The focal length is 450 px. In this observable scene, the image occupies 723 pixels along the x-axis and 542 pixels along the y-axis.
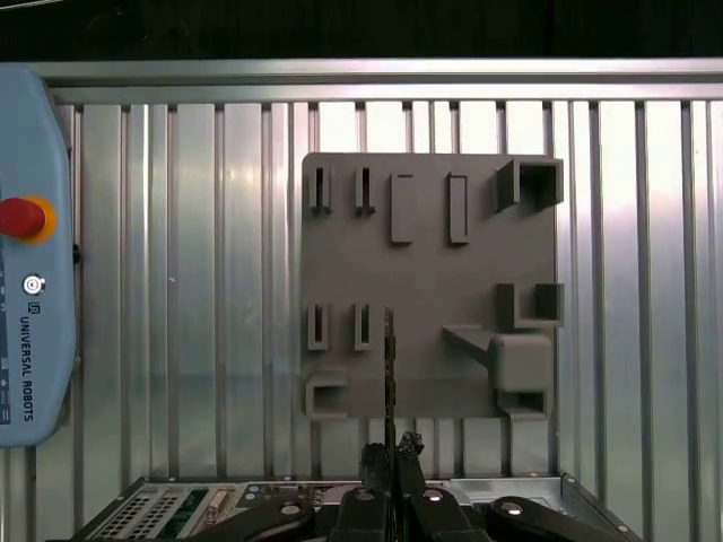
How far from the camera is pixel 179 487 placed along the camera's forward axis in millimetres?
348

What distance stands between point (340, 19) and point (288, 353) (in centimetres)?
105.9

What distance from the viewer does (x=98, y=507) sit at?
0.366 m

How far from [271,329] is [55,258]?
17.1cm

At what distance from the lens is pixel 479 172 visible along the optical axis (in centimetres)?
36.7

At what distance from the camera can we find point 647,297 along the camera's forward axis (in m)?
0.373

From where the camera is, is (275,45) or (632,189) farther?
(275,45)

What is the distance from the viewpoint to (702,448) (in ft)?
1.219

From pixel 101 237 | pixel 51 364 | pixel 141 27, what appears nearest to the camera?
pixel 51 364

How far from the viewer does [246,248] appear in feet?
1.215

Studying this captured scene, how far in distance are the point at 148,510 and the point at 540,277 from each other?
343 mm

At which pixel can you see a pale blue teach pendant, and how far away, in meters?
[34,260], 0.335 meters

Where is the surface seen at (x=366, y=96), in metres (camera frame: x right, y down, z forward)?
(0.006, -0.151, 0.374)

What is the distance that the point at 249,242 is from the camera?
14.58 inches

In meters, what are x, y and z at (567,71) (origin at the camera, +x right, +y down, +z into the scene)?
(0.175, -0.173, 0.374)

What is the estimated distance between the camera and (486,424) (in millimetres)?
372

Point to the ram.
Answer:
[390,361]

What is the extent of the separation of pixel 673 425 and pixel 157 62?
529 mm

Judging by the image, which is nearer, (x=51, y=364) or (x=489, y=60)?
(x=51, y=364)

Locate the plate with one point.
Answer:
[452, 272]
